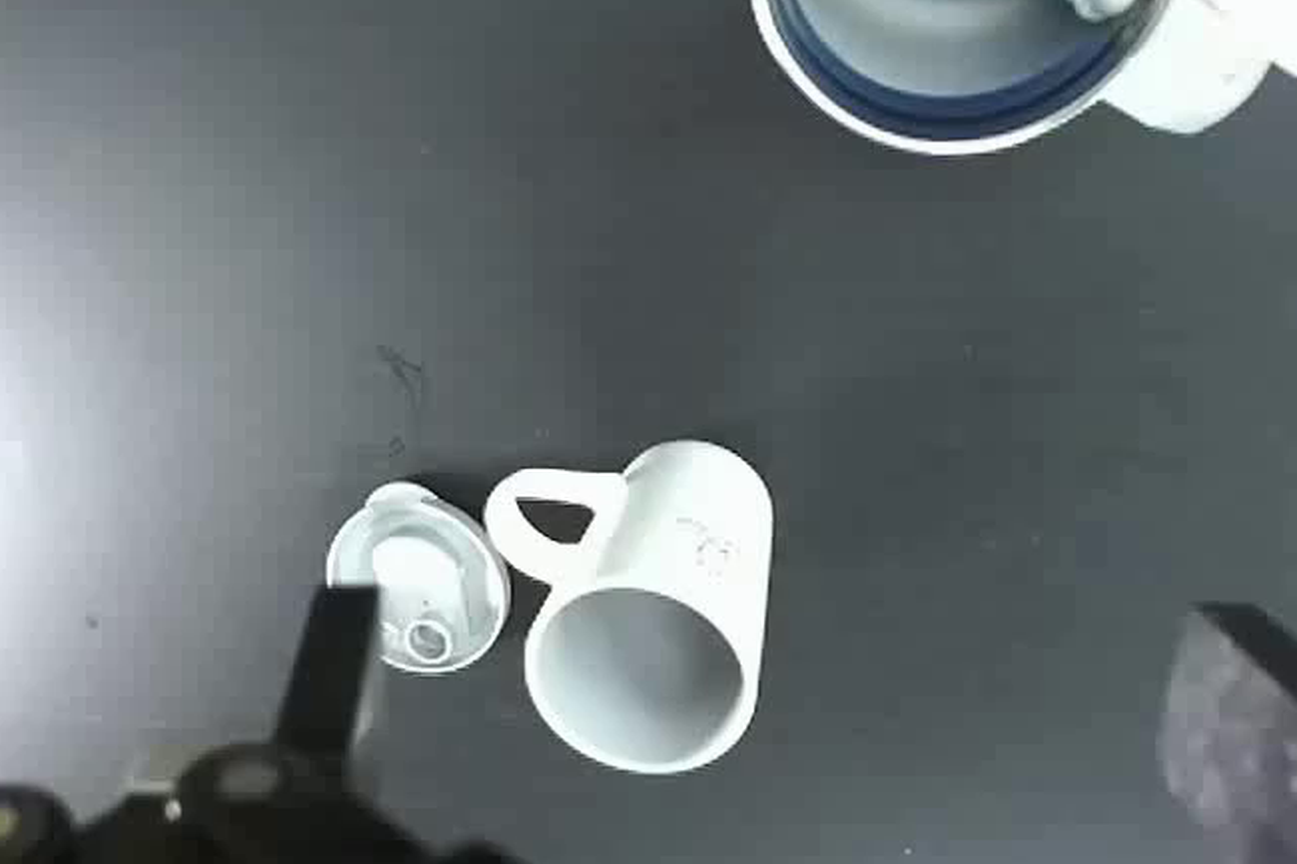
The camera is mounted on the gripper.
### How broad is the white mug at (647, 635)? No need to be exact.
9 centimeters

